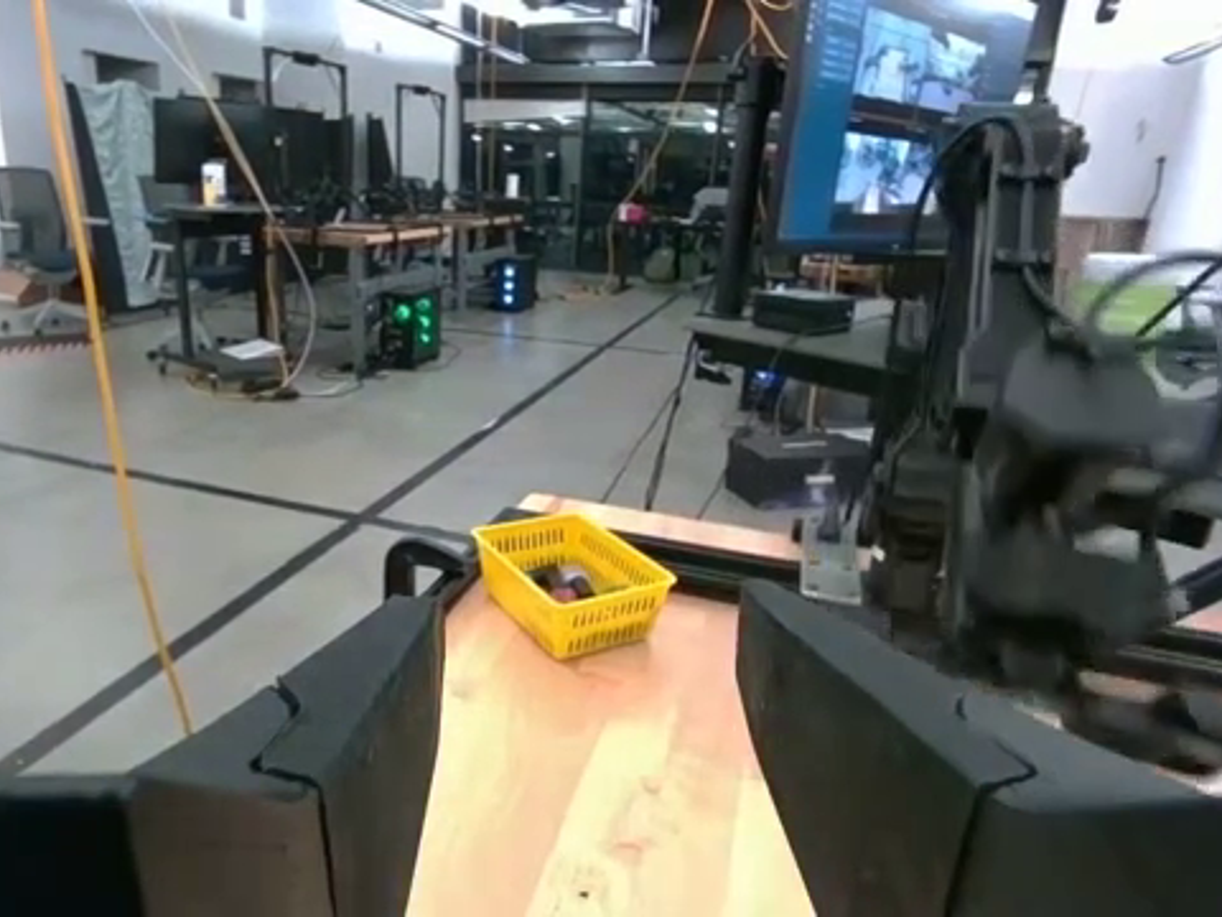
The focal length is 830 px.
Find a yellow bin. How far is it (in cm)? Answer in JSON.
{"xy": [574, 627], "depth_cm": 62.0}
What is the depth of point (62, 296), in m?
5.930
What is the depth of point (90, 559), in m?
2.628
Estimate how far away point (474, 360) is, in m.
5.254
